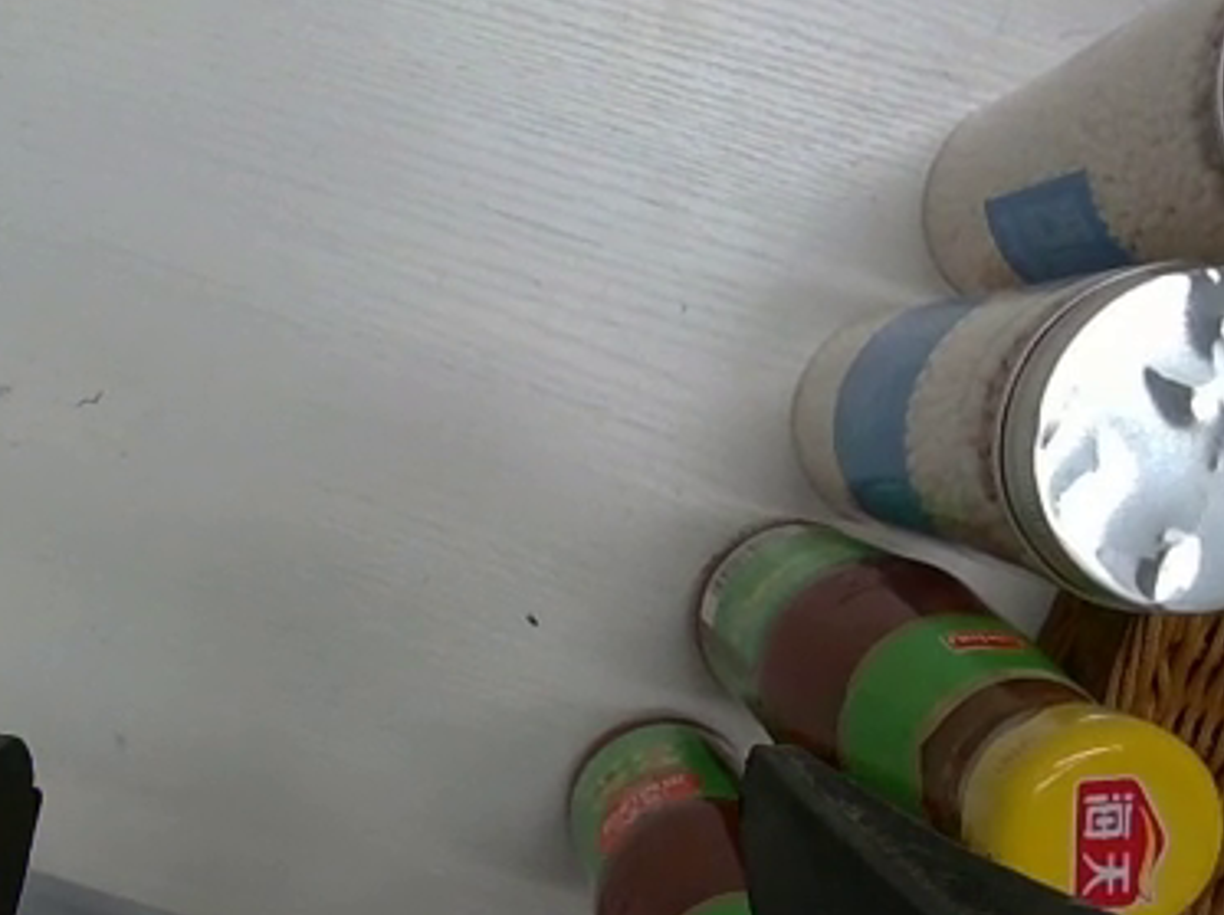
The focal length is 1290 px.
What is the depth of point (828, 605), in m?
0.26
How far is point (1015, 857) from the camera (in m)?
0.18
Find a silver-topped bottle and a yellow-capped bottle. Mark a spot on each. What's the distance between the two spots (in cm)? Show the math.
Silver-topped bottle: at (1153, 437), depth ≈ 20.6 cm
Yellow-capped bottle: at (657, 788), depth ≈ 30.1 cm
Gap in the image plane ≈ 9.3 cm
Depth gap = 30.1 - 20.6 = 9.5 cm
Distance = sqrt(gap in the image plane^2 + depth gap^2) = sqrt(9.3^2 + 9.5^2) = 13.3 cm
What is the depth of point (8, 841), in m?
0.14
